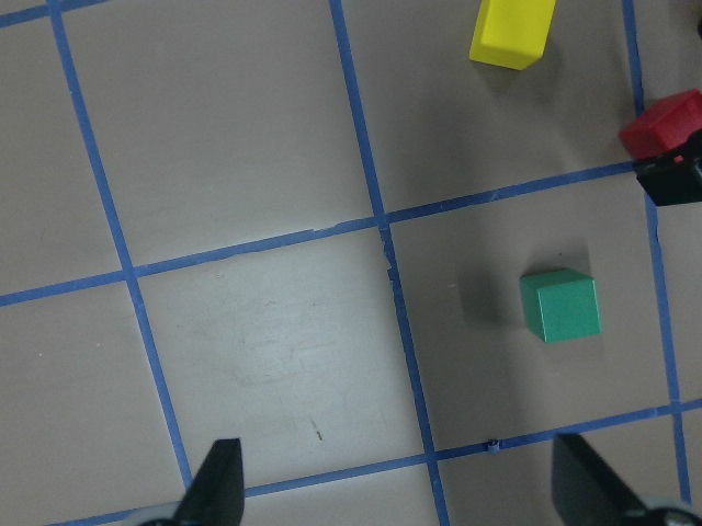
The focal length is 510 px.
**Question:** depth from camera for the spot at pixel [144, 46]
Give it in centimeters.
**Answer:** 44.1 cm.

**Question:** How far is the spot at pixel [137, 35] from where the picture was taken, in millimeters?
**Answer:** 440 mm.

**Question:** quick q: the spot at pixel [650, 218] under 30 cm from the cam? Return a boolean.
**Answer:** False

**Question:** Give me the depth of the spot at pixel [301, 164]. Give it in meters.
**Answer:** 0.456 m.

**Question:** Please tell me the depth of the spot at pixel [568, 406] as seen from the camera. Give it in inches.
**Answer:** 19.3 in.

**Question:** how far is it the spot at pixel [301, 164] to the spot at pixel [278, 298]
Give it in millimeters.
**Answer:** 125 mm.

